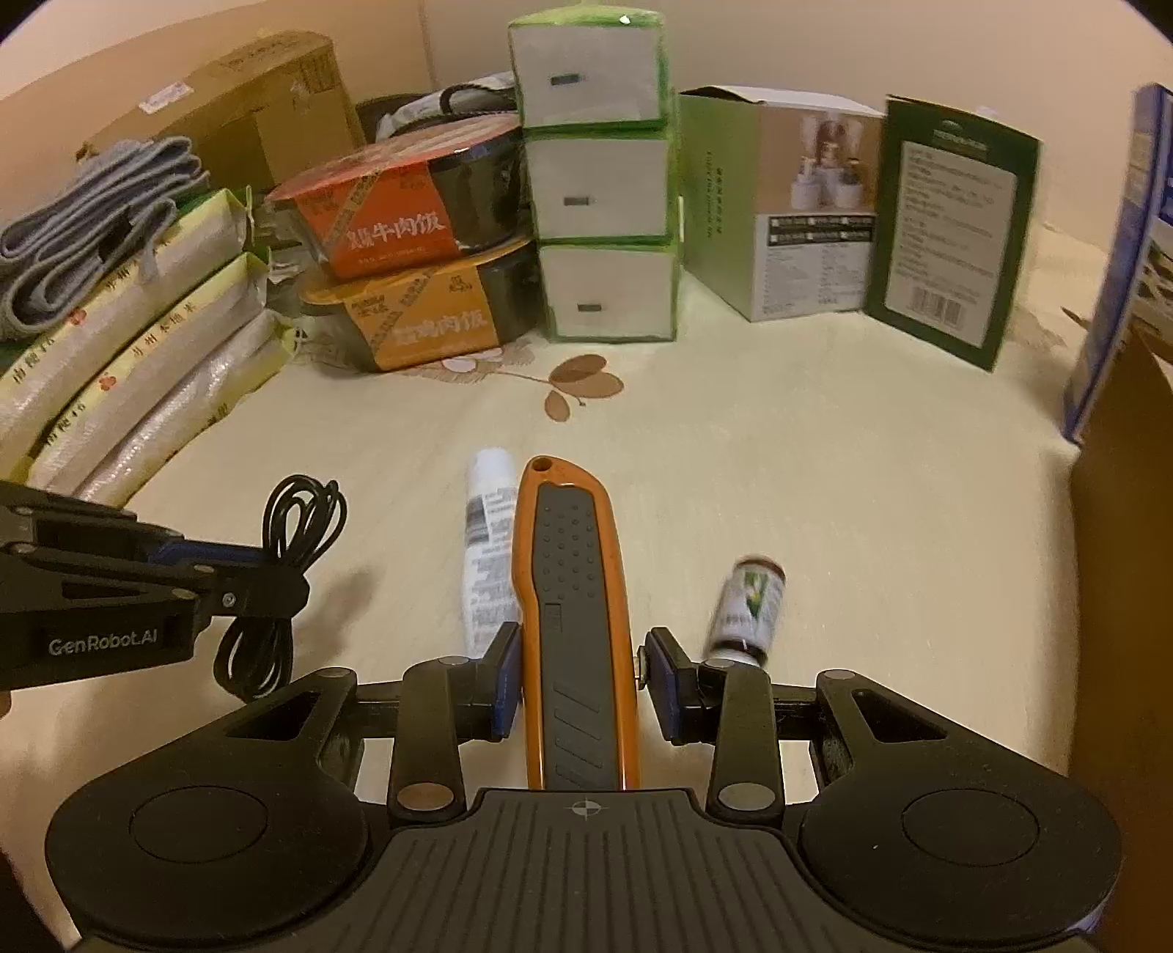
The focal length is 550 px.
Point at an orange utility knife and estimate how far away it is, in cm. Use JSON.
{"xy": [568, 567], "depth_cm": 14.3}
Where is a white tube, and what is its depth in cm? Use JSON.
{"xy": [486, 597], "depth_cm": 23.9}
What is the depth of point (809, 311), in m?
0.415
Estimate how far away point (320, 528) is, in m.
0.191
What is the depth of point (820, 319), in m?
0.412
